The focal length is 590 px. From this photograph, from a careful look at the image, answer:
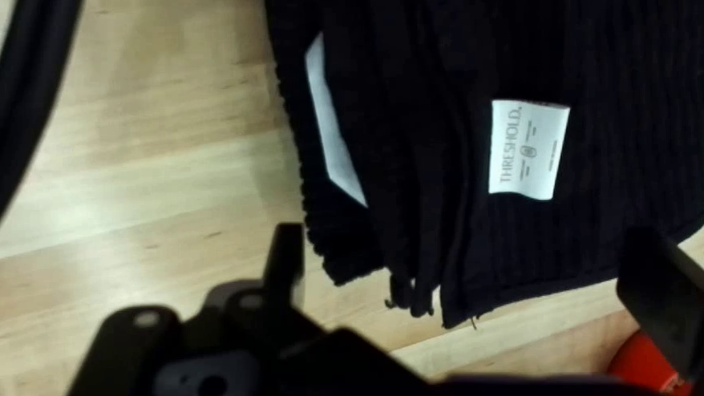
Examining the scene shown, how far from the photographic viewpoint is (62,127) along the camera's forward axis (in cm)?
20.8

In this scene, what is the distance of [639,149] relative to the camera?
0.807 feet

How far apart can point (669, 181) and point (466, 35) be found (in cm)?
12.3

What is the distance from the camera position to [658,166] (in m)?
0.25

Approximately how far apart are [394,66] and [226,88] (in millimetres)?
64

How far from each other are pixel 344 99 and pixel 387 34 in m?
0.03

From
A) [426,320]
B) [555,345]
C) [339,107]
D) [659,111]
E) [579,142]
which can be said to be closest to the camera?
[339,107]

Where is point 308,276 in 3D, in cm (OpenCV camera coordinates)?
(-2.0, 3.6, 26.6)

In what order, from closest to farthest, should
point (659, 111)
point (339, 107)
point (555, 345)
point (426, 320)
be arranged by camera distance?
point (339, 107)
point (659, 111)
point (426, 320)
point (555, 345)

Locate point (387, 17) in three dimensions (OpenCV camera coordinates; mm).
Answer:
(12, -60, 194)

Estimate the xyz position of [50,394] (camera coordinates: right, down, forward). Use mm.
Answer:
(-126, 82, 249)

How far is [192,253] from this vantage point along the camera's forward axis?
0.24 metres

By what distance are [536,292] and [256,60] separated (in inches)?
5.91

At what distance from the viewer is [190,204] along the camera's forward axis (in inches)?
9.21

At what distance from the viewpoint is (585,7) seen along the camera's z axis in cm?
20.1

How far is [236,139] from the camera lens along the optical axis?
0.751ft

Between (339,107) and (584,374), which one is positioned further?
(584,374)

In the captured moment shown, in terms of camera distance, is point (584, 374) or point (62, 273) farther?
point (584, 374)

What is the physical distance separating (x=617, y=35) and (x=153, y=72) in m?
0.17

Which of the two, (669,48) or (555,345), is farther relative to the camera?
(555,345)

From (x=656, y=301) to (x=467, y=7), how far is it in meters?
0.11

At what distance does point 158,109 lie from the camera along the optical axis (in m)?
0.21

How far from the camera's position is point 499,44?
0.669ft
